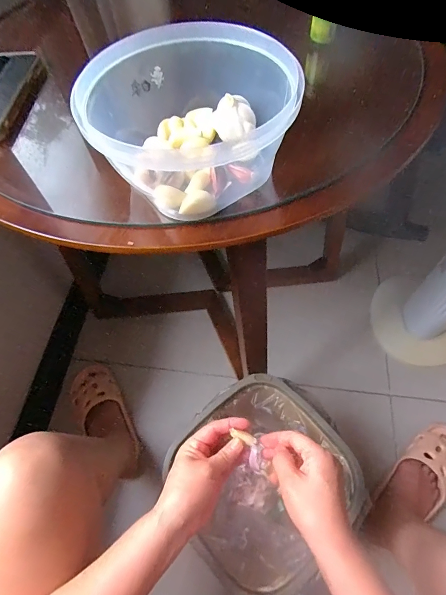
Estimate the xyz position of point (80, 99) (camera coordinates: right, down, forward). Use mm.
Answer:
(-101, -141, 243)

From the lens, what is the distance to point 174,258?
939mm

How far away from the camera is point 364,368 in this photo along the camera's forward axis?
0.822m

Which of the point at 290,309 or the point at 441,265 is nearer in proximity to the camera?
the point at 441,265

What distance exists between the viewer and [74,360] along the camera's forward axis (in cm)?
87.9

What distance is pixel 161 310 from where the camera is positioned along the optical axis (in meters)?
0.942

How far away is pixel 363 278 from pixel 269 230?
724mm

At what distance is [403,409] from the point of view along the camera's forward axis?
0.762m

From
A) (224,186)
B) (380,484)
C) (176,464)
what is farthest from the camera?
(380,484)

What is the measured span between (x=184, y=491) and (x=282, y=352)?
536 mm

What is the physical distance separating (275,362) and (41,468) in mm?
585

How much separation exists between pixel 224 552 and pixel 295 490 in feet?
0.700

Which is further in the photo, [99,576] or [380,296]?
[380,296]

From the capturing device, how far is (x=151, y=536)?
1.019 ft

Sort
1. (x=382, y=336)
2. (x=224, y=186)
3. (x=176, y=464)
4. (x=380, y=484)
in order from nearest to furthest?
(x=224, y=186) < (x=176, y=464) < (x=380, y=484) < (x=382, y=336)

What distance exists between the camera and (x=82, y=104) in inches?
9.60

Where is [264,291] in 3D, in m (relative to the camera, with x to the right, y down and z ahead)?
(0.107, -0.017, 0.886)

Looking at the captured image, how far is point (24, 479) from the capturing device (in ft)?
1.008

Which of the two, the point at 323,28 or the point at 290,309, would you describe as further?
the point at 290,309

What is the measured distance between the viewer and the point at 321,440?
50.4cm

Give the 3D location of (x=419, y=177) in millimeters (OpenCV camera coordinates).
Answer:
(456, -280, 794)

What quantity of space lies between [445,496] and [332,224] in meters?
0.607

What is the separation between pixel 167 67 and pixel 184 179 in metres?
0.105
